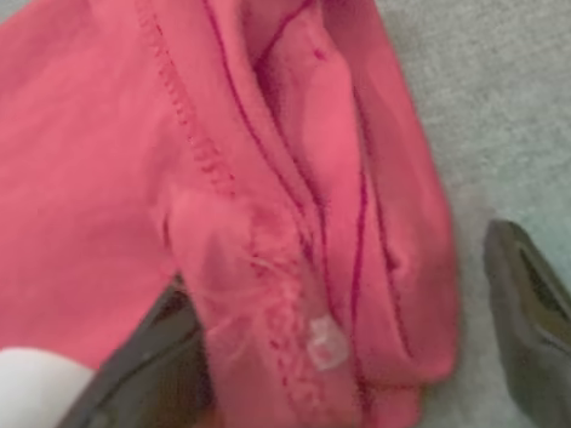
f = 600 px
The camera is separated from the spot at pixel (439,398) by 8.6 centimeters.
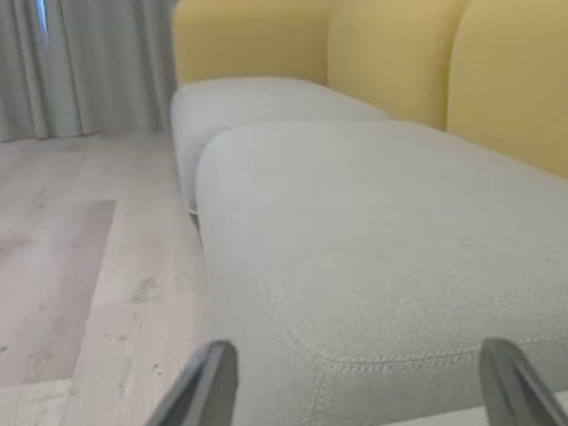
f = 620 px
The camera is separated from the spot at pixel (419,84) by 164.5 centimeters.
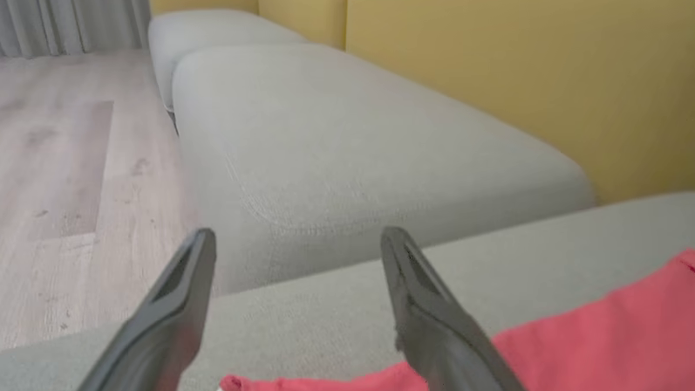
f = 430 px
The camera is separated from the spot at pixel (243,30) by 161.2 centimeters.
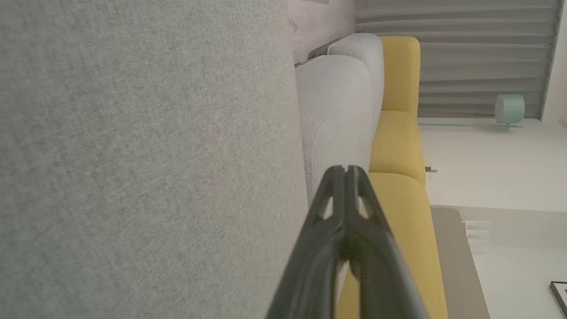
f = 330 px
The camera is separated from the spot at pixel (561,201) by 175.6 centimeters.
